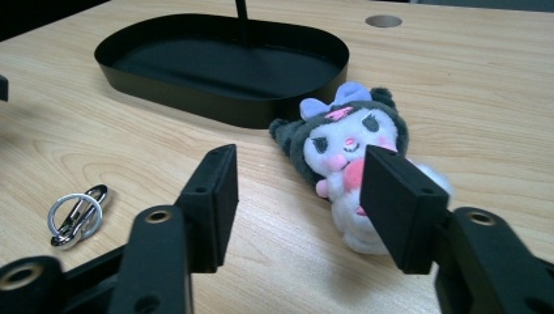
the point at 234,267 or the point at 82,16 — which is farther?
the point at 82,16

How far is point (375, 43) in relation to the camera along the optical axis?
0.346 m

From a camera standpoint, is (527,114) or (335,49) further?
(335,49)

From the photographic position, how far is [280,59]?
1.080ft

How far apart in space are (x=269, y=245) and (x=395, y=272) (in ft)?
0.228

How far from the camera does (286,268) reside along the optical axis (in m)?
0.156

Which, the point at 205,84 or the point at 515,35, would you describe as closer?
the point at 205,84

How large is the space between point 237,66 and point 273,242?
227mm

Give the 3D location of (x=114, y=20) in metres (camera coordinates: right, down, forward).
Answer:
(-0.283, -0.238, 0.492)

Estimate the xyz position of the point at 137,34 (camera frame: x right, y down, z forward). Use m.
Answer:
(-0.185, -0.163, 0.377)

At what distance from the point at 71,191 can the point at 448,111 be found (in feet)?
1.016

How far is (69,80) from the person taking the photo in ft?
1.118

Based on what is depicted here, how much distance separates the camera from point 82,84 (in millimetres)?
331

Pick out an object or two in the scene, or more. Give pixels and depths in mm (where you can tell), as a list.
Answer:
- silver keyring clasp [75,212]
- small plush doll [350,160]: 154 mm
- black oval tray [222,62]: 337 mm

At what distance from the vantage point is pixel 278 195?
19.3cm

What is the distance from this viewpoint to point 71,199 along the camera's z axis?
205mm

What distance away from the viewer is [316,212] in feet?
0.591

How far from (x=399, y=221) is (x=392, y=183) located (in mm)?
11
